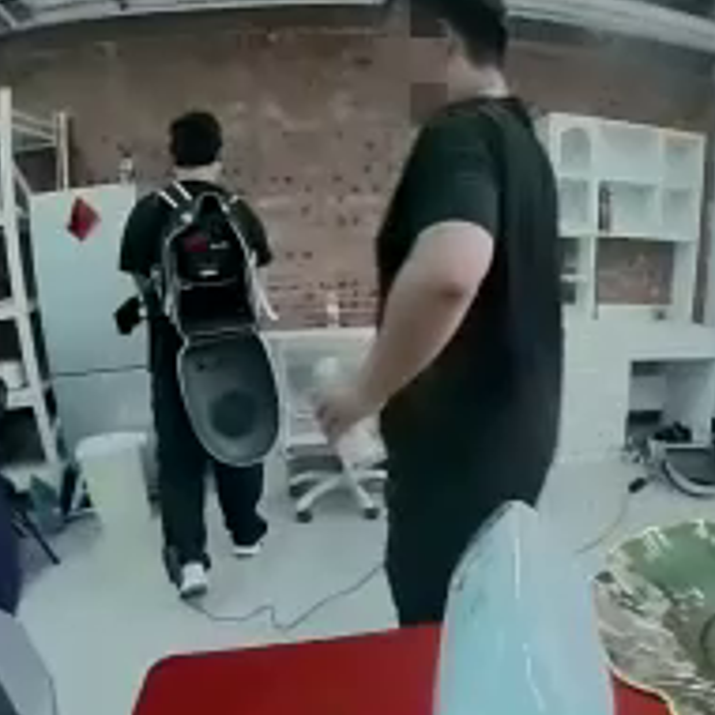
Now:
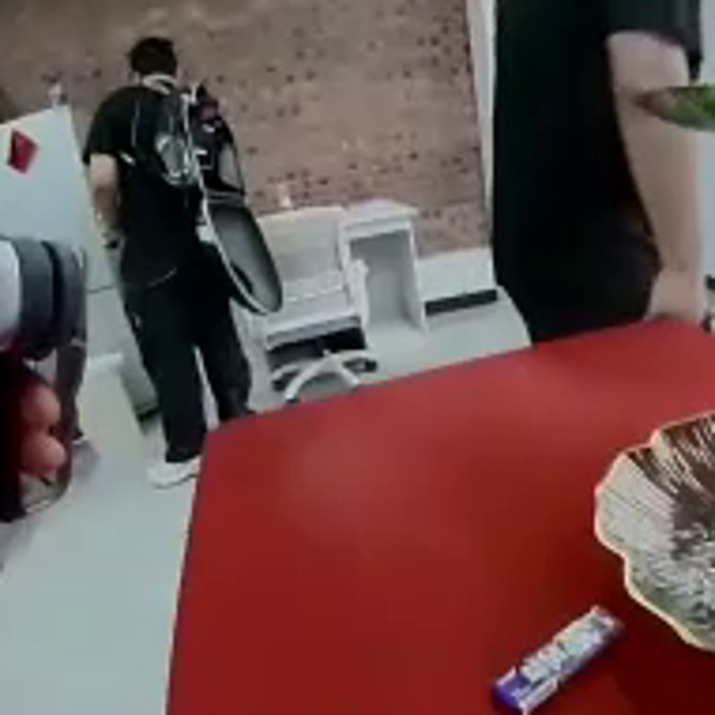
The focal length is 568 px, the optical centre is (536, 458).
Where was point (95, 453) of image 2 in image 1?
[103, 528]
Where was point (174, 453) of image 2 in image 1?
[169, 551]
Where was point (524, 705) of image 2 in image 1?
out of view
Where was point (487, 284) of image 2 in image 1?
hidden
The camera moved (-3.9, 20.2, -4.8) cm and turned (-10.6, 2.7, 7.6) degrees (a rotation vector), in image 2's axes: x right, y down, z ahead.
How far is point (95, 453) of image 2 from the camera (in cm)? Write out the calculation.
Match in image 1: (103, 528)
Lens distortion: too large to triangulate
Depth by eye ≈ 232.8 cm
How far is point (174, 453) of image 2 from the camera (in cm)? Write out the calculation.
Match in image 1: (169, 551)
Lens distortion: too large to triangulate
Depth by eye ≈ 208.2 cm
